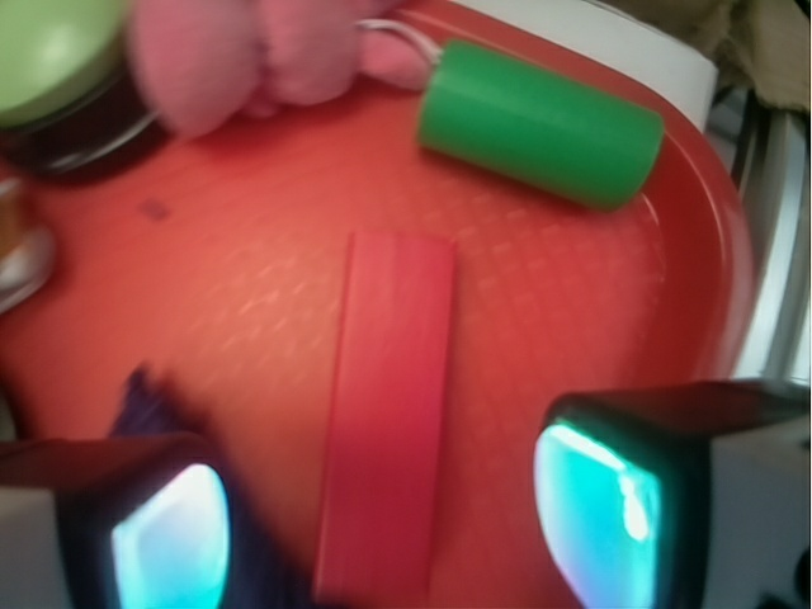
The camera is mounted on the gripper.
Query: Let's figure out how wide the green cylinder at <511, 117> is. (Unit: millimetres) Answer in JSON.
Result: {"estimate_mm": 29}
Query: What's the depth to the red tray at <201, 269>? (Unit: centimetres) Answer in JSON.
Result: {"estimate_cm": 12.7}
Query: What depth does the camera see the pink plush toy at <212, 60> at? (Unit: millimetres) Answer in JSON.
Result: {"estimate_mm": 99}
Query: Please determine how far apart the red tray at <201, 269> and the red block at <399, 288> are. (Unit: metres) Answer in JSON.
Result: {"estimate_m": 0.062}
